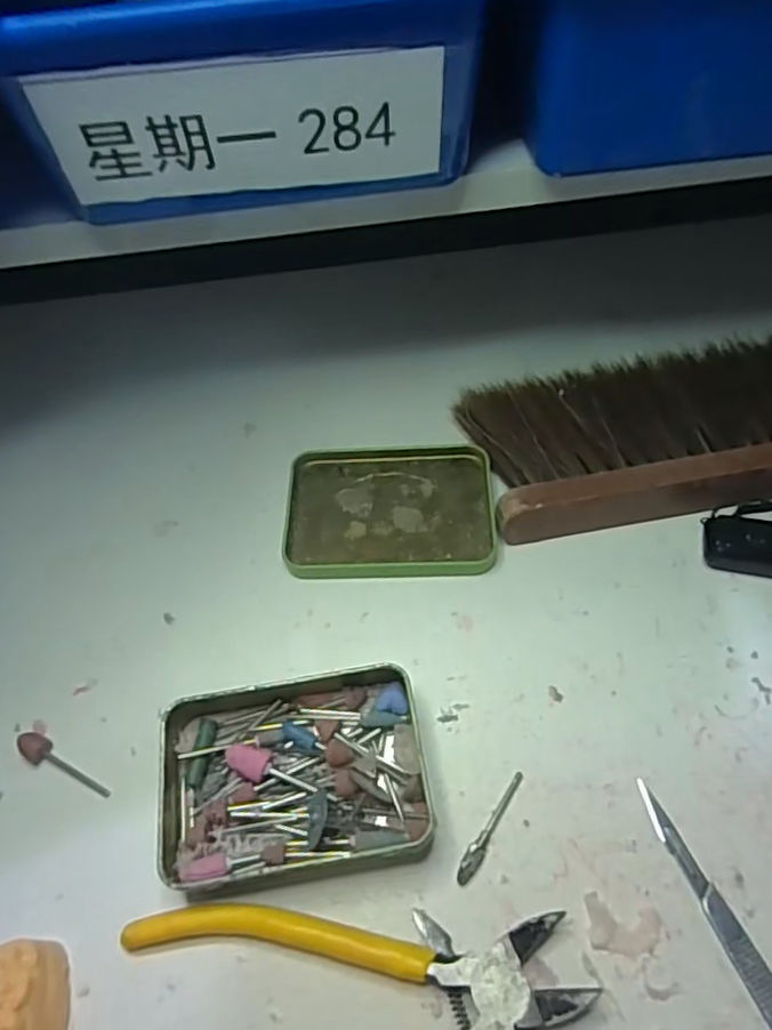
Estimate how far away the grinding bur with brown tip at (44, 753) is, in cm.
26.5
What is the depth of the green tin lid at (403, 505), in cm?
32.3
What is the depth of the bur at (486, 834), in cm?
24.4
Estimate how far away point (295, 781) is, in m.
0.241
